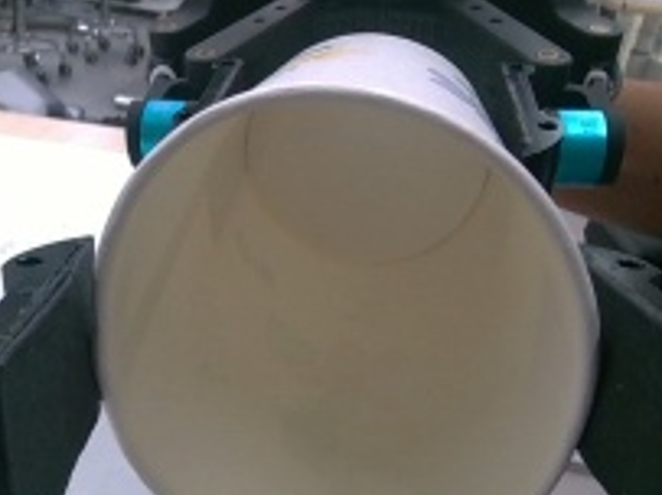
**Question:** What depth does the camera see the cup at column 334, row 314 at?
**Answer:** 13.8 centimeters.

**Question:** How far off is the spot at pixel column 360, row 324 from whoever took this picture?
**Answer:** 13.7 centimeters.

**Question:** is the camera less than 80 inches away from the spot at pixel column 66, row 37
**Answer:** No.

